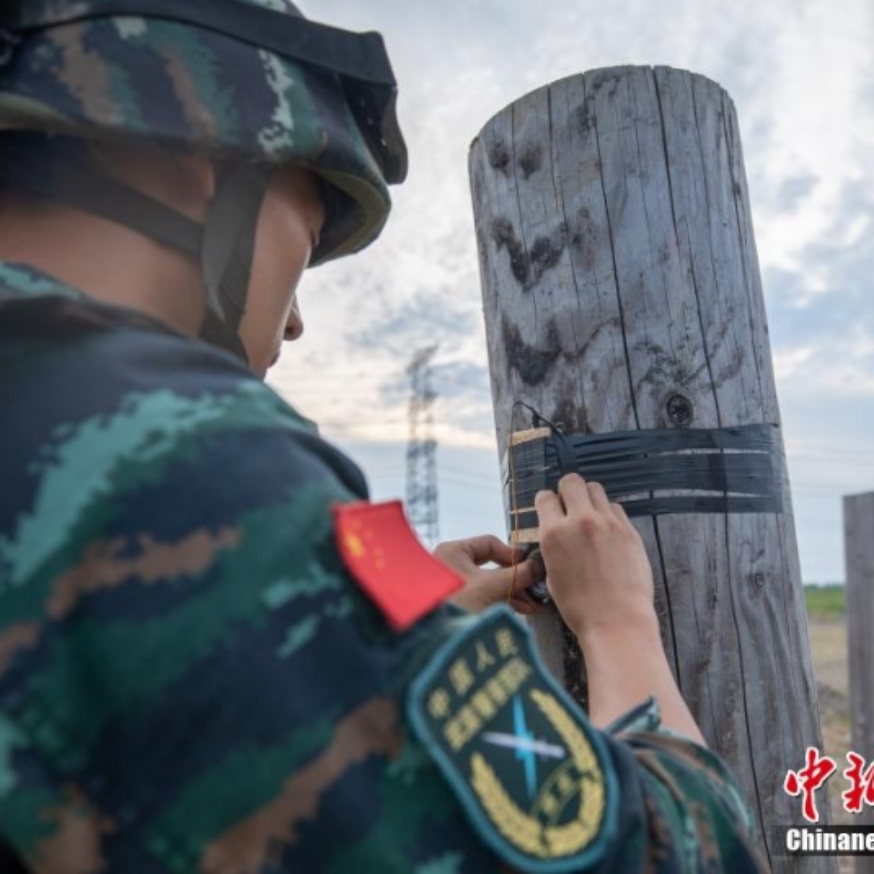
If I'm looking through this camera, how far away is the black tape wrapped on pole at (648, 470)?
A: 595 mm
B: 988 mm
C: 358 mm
B: 988 mm
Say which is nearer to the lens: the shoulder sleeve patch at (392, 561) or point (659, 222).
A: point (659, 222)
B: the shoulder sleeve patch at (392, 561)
B: the shoulder sleeve patch at (392, 561)
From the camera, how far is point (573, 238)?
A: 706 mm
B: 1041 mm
B: 1041 mm
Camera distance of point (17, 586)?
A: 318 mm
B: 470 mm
B: 470 mm
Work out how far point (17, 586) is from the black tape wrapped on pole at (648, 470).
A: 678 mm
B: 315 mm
A: 678 mm
